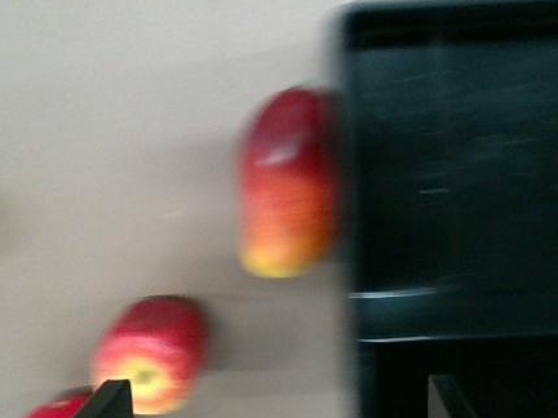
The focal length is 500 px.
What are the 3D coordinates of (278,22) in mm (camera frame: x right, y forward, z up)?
(0, 312, 117)

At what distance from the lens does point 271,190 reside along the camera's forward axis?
0.287m

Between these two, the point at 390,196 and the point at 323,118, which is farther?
the point at 390,196

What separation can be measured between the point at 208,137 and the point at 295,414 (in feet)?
0.746

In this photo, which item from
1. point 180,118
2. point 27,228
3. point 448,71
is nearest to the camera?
point 448,71

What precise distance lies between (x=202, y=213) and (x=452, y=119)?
18.1cm

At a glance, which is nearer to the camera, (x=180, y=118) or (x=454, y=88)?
(x=454, y=88)

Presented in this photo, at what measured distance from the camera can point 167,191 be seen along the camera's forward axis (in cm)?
35.0

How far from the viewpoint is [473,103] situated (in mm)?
316

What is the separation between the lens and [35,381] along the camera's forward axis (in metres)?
0.406

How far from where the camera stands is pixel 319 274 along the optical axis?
361 millimetres

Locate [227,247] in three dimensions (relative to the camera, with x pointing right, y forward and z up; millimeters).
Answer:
(-36, 359, -27)

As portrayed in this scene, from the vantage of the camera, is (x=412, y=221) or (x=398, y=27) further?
(x=412, y=221)

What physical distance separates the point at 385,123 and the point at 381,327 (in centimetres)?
15.1

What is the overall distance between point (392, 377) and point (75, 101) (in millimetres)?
279

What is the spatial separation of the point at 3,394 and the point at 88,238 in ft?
0.518

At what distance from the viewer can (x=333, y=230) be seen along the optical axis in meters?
0.312

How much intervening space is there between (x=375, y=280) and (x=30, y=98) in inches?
10.39

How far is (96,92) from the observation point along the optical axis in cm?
33.3

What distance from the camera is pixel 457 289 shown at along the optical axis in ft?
1.165

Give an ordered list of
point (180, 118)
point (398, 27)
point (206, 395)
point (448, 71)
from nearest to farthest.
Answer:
point (398, 27) → point (448, 71) → point (180, 118) → point (206, 395)

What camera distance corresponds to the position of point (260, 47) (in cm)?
31.7

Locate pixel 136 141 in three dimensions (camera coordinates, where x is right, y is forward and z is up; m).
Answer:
(-0.095, 0.341, 0.046)
